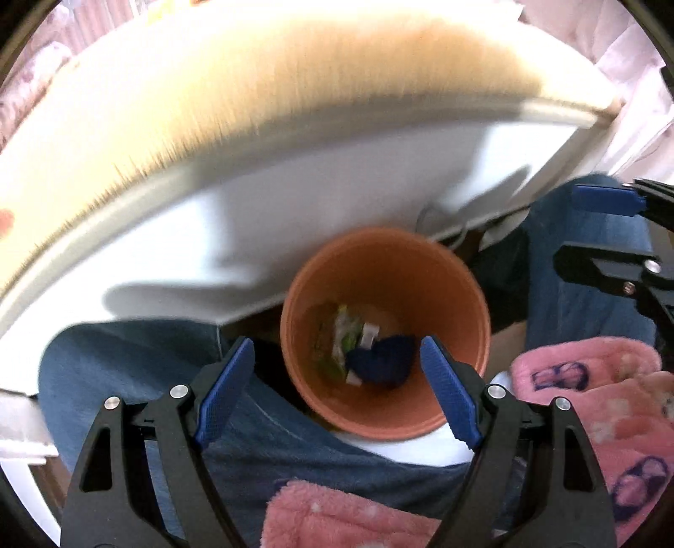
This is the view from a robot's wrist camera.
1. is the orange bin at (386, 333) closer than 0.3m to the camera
Nope
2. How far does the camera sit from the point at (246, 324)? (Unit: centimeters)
I'd say 43.9cm.
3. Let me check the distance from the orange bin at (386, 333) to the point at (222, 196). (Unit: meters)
Best guess: 0.394m.
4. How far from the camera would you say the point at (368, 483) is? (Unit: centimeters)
Around 12.6cm.
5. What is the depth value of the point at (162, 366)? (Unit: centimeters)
I'd estimate 13.6cm.
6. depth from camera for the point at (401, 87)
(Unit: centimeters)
About 10.4cm from the camera.
